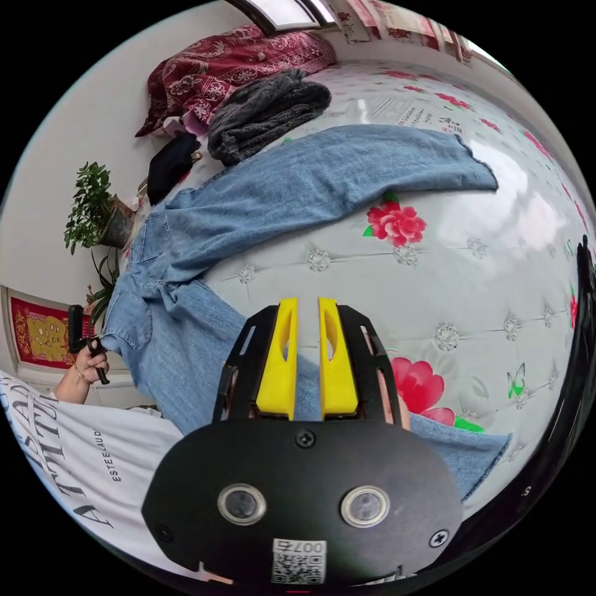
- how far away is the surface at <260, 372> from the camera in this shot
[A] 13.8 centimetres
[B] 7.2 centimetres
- [B]
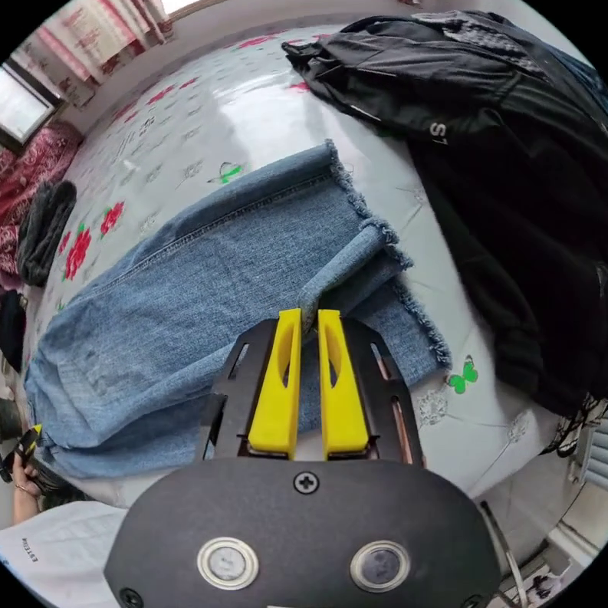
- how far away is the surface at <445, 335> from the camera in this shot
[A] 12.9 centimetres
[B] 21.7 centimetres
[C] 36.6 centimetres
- [B]
